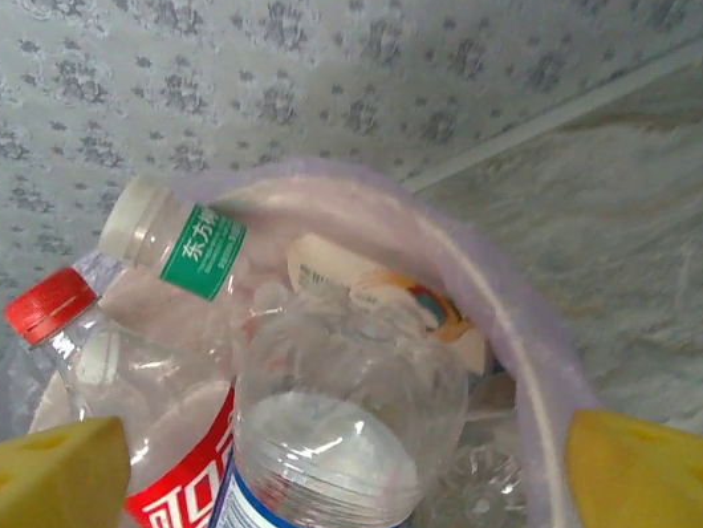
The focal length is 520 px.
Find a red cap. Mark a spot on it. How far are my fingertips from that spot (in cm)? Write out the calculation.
Where the fingertips would meet: at (348, 439), depth ≈ 9.3 cm
Red cap: at (39, 312), depth ≈ 18.9 cm
Forward = object depth - fingertip depth = 18.9 - 9.3 = 9.6 cm
Right of the fingertips ≈ -11.3 cm
Down from the fingertips ≈ -1.0 cm
Distance = √(forward² + right² + down²) = √(9.6² + (-11.3)² + (-1.0)²) = 14.9 cm
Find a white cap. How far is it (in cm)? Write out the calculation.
Location: (133, 215)
Edge pixels: (112, 257), (152, 180)
Size in pixels = √((152 - 112)² + (257 - 180)²) = 87 px
True size ≈ 3.9 cm
Depth = focal length × true size / size in pixels = 520 × 3.9 / 87 = 23.3 cm
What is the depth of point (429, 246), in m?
0.192
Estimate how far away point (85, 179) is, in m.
0.547
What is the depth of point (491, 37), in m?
0.465
